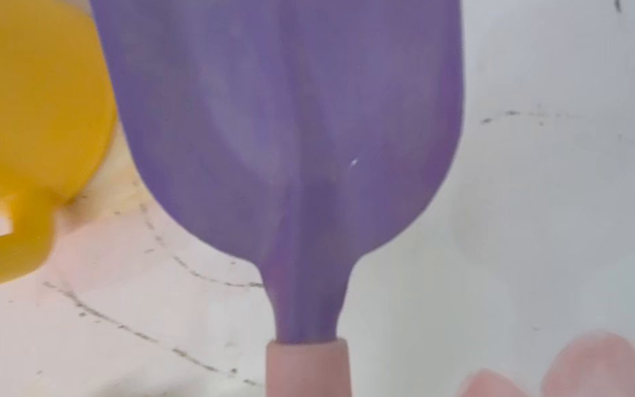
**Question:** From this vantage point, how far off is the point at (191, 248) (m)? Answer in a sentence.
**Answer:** The distance from the camera to the point at (191, 248) is 0.181 m.

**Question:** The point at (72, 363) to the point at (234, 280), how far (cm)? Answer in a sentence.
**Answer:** The real-world distance between the point at (72, 363) and the point at (234, 280) is approximately 8.4 cm.

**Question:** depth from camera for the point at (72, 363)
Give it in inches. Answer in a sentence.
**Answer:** From the viewpoint of this photo, the point at (72, 363) is 7.4 in away.

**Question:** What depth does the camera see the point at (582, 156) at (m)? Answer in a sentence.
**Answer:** The camera sees the point at (582, 156) at a depth of 0.147 m.

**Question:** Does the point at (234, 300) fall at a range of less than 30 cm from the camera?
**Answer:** Yes.

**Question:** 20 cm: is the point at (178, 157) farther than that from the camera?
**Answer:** No.

